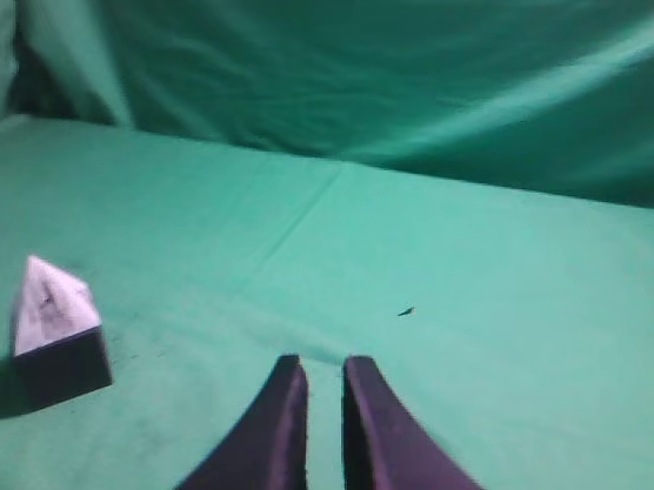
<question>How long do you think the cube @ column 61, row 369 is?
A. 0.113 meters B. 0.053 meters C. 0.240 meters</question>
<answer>A. 0.113 meters</answer>
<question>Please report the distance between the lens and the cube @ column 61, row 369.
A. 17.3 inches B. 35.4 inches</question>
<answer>A. 17.3 inches</answer>
